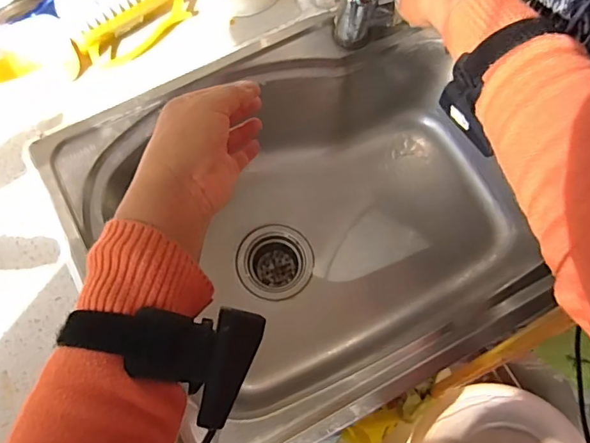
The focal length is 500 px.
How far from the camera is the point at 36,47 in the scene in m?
0.565

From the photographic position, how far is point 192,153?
0.310 meters

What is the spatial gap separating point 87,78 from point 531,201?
1.625 feet

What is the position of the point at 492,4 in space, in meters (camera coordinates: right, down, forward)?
(0.138, -0.152, 0.358)

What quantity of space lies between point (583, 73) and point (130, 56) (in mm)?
488

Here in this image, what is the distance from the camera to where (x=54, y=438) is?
0.224 meters

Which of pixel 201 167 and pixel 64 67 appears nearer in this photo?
pixel 201 167

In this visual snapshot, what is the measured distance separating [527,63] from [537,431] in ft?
3.690

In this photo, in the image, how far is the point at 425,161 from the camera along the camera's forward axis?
755mm

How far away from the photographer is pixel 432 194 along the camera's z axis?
77.8 centimetres

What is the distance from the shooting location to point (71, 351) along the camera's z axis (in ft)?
0.828

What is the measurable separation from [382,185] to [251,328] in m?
0.507

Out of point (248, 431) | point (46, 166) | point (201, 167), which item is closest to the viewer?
point (201, 167)

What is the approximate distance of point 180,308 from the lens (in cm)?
28.0

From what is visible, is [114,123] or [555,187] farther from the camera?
[114,123]

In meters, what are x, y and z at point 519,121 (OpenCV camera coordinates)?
(0.141, -0.063, 0.321)

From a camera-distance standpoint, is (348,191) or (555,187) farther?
(348,191)

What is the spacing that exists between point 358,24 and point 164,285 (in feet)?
1.383

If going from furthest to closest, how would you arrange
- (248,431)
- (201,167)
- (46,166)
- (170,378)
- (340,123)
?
(340,123)
(46,166)
(248,431)
(201,167)
(170,378)

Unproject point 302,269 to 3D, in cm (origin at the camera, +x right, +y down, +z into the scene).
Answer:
(1.0, 6.9, 71.1)

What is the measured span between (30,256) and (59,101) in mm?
186

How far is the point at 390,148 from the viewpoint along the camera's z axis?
75.3cm

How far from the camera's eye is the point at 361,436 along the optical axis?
3.522ft
